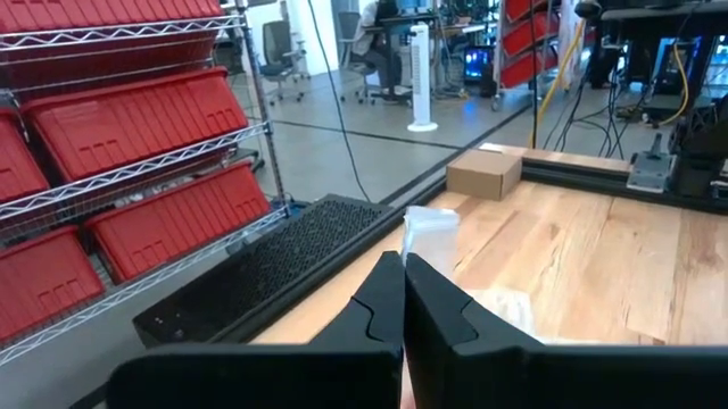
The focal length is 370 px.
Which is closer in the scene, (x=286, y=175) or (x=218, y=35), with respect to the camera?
(x=218, y=35)

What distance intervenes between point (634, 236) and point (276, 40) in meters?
5.80

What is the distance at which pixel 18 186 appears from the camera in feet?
2.79

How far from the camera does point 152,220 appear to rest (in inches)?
44.96

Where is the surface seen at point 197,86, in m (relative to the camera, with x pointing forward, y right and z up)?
(1.149, -0.532, 0.381)

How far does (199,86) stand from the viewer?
1155 mm

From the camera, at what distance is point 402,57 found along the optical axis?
14.100 ft

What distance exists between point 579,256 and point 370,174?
230.1cm

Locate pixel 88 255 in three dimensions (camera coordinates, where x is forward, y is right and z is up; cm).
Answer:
(106.8, -81.8, -13.8)

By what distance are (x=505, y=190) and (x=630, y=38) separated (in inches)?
22.59

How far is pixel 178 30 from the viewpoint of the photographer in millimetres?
989

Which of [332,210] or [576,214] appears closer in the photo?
[576,214]

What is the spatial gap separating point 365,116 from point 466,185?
12.365ft

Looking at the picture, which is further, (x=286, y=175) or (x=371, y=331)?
(x=286, y=175)

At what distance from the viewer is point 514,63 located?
11.505 feet

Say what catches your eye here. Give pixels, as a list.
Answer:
- clear plastic bag (430, 236)

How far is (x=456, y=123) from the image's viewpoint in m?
3.73

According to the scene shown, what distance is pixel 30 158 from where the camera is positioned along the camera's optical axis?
881 millimetres
